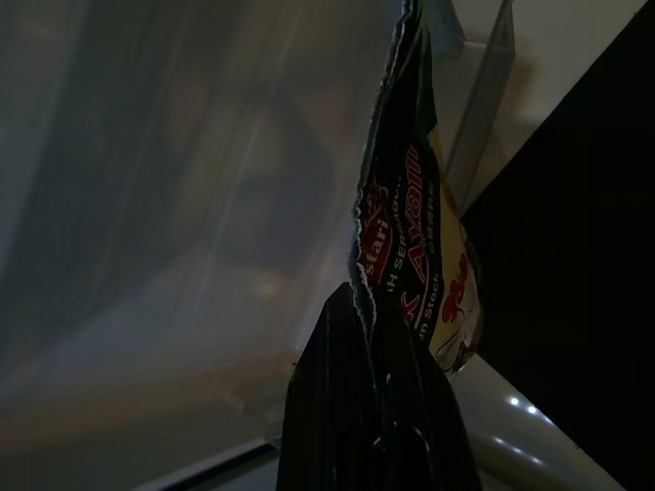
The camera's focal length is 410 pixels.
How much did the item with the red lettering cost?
I can't tell its price from this photo.
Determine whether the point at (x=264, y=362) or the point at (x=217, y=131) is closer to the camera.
the point at (x=217, y=131)
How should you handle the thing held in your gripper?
Keep a steady but gentle grip on its edge and keep it upright, as it could spill if it's open.
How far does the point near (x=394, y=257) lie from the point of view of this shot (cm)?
11.4 cm
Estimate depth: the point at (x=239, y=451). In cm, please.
32.9 cm
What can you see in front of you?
A printed packet, black gripper fingers, clear plastic panels and a pale surface.
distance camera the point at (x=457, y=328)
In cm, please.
16.8 cm
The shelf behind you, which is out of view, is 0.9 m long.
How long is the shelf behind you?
0.9 m
